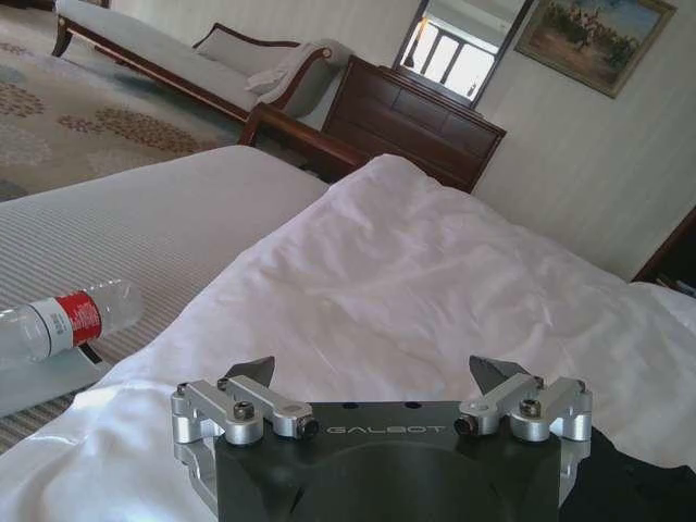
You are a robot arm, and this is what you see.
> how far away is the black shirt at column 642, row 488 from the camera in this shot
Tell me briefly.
The black shirt at column 642, row 488 appears at a camera distance of 44 cm.
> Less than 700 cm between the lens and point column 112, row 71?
Yes.
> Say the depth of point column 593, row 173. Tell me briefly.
The distance between the lens and point column 593, row 173 is 317 cm.
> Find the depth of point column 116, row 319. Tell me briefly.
Point column 116, row 319 appears at a camera distance of 53 cm.
